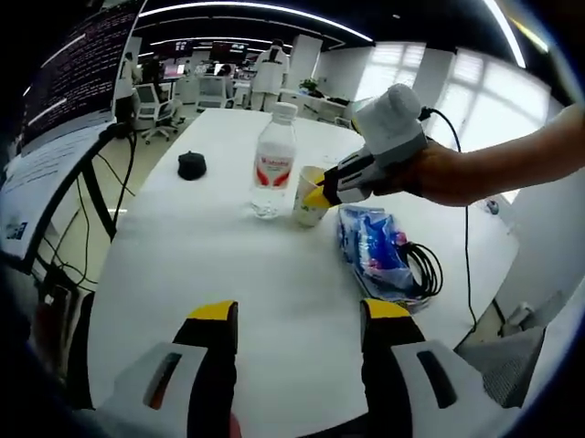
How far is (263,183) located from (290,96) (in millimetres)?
3200

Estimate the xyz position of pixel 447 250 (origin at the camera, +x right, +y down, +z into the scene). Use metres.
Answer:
(0.380, 0.083, 0.382)

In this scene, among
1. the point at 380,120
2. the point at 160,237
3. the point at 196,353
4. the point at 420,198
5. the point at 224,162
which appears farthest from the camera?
the point at 420,198

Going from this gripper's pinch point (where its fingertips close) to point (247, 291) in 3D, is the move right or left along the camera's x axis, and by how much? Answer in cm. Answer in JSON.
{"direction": "left", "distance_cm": 5.9}

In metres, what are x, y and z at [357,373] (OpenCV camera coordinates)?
(0.066, 0.175, 0.157)

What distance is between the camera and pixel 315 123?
39.16 inches

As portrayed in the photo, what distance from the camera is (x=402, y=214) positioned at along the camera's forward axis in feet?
1.466

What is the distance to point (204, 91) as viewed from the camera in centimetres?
201.8

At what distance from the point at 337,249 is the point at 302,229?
66 mm

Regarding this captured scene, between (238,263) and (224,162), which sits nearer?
(238,263)

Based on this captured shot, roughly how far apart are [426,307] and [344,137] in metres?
0.862

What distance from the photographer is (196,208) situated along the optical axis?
0.287 metres

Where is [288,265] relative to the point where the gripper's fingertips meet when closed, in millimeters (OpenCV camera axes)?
(-12, 13, 131)

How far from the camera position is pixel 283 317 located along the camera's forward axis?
0.649 feet

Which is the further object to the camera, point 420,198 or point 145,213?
point 420,198

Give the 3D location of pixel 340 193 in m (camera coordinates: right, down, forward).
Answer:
(0.049, -0.029, 0.225)

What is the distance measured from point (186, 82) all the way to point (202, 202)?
3.740 metres

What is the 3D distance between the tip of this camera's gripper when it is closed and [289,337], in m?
0.097

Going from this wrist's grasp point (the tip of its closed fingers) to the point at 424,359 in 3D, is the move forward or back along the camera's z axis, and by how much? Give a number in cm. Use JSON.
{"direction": "back", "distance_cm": 8.2}

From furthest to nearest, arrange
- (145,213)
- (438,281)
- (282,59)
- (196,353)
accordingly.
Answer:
(282,59)
(438,281)
(145,213)
(196,353)

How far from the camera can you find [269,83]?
2250 millimetres

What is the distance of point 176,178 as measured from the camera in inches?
13.11

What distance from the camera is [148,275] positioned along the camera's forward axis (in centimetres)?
18.0

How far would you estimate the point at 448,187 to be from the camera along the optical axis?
15.3 centimetres

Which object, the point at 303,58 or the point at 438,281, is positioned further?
the point at 303,58

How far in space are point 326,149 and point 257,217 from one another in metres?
0.470

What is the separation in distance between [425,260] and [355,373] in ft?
0.816
